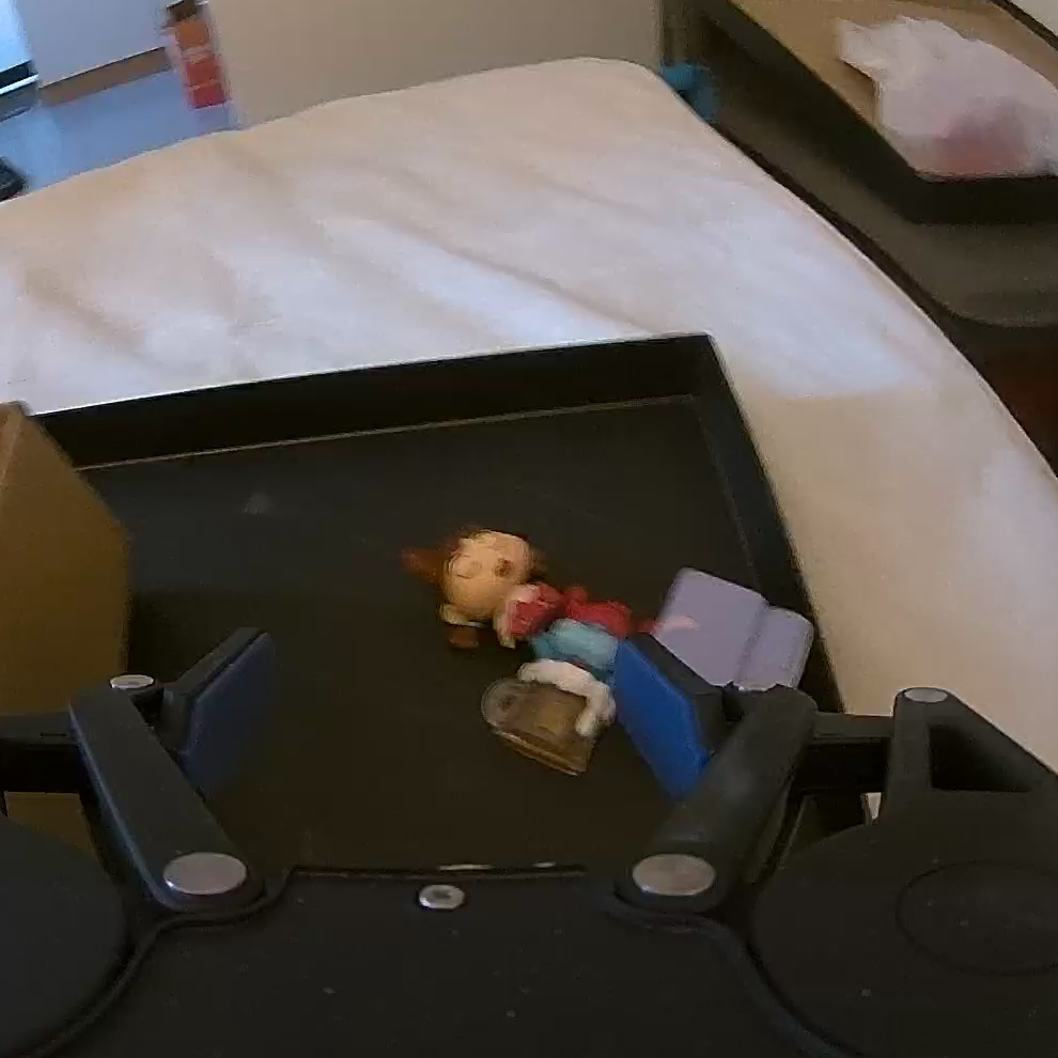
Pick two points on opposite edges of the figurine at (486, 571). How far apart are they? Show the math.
True span ≈ 3.4 cm
Endpoints: (441, 598), (530, 547)
Span in pixels = sqrt((530 - 441)^2 + (598 - 547)^2) = 103 px
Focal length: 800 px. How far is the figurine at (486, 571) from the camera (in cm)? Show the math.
Distance = focal length * true span / span in pixels = 800 * 3.4 / 103 = 26.4 cm
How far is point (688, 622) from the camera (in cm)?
21.9
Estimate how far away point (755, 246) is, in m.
0.412
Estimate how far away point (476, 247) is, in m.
0.449
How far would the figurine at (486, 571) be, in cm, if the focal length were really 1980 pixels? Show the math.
Distance = focal length * true span / span in pixels = 1980 * 3.4 / 103 = 65.4 cm
